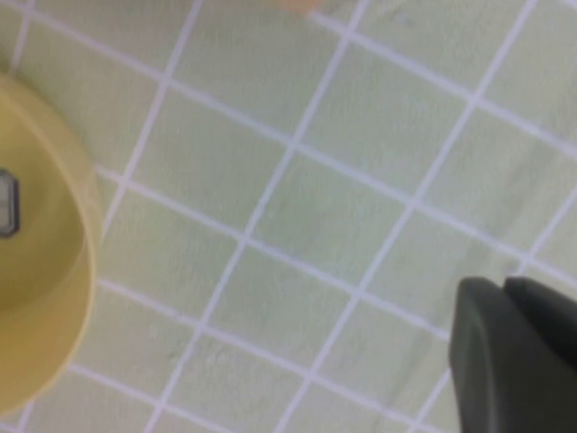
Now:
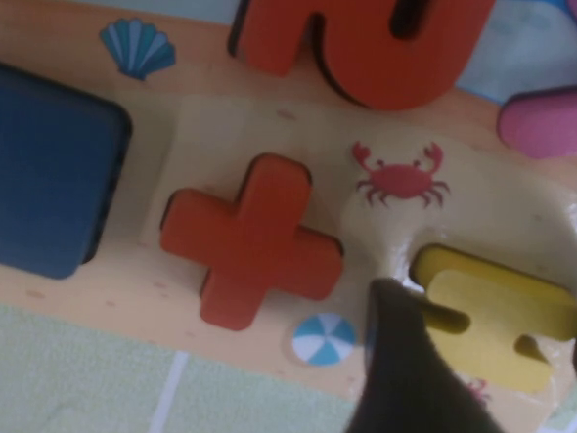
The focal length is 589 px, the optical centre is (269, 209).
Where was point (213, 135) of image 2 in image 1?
out of view
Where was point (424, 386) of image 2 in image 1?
on the gripper
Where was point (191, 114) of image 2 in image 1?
out of view
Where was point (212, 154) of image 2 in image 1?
out of view
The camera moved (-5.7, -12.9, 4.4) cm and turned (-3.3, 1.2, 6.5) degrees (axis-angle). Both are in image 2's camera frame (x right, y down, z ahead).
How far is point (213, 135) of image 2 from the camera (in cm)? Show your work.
Same point in image 1: out of view, so can't triangulate
Estimated depth ≈ 12.0 cm
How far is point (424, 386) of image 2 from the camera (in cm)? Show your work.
Same point in image 1: it moves with the camera, so can't triangulate
Estimated depth ≈ 7.5 cm
